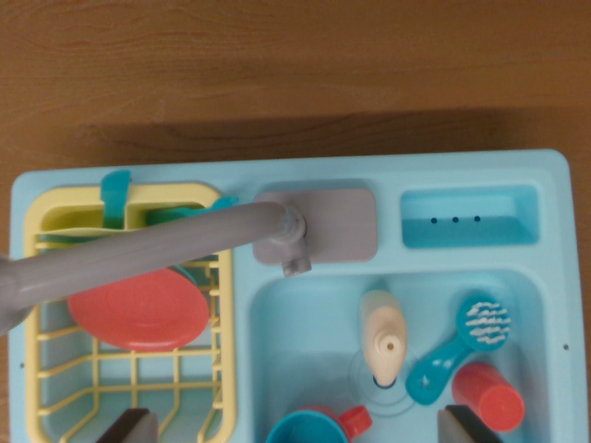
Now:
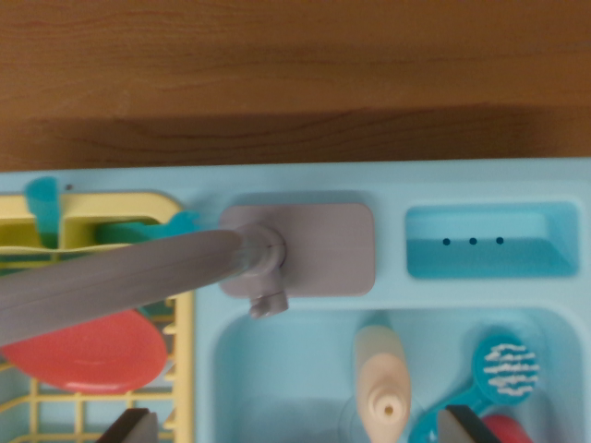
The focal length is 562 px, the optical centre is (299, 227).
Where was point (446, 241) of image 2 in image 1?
[433, 220]
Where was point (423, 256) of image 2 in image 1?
[415, 231]
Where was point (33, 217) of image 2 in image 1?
[103, 203]
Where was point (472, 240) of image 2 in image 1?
[454, 219]
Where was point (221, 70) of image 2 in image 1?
[242, 81]
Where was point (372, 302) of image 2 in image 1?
[375, 267]
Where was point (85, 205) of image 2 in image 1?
[144, 193]
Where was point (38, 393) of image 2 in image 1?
[98, 353]
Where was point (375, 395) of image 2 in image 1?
[379, 336]
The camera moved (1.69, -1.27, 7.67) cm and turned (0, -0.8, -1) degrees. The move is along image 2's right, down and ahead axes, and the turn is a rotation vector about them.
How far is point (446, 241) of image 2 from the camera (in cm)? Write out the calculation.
Match in image 1: (433, 220)
Lens distortion: small
Corrected for the turn = (433, 220) rotated by (0, 0.8, 1) degrees = (441, 222)
Parallax in y = 222 − 241 = -19 px
Pixels from centre = 222 − 227 = -5 px
Depth = (focal length × move down − pixels from centre × move ahead) ÷ parallax = (562 × (-1.27) − (-5) × 7.67) ÷ (-19) = (-713.74 − (-38.35)) ÷ (-19) = -675.39 ÷ (-19) = 35.5 cm
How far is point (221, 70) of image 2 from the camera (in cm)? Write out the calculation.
Match in image 1: (242, 81)
Lens distortion: small
Corrected for the turn = (242, 81) rotated by (0, 0.8, 1) degrees = (252, 80)
Parallax in x = 252 − 221 = 31 px
Pixels from centre = 252 − 299 = -47 px
Depth = (focal length × move right − pixels from centre × move ahead) ÷ parallax = (562 × 1.69 − (-47) × 7.67) ÷ 31 = (949.78 − (-360.49)) ÷ 31 = 1310.27 ÷ 31 = 42.3 cm
